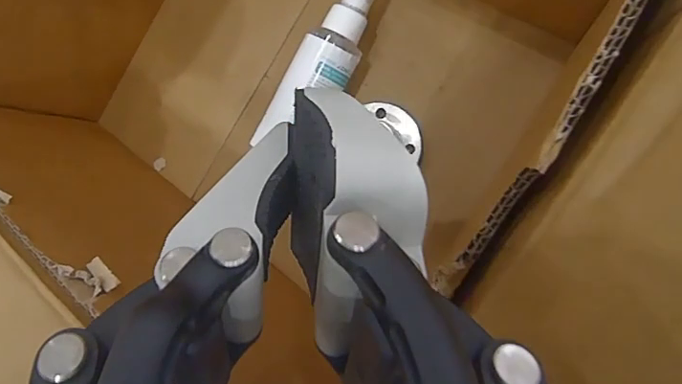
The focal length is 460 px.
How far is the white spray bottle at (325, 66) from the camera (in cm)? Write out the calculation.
Physical size ≈ 3.7 cm
Edge pixels: (297, 52), (348, 79)
Size in pixels = √((348 - 297)² + (79 - 52)²) = 58 px
Distance from the camera = focal length · physical size / size in pixels = 460 · 3.7 / 58 = 29.3 cm
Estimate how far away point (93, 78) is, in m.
0.354
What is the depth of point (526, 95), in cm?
27.3
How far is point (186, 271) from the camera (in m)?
0.082
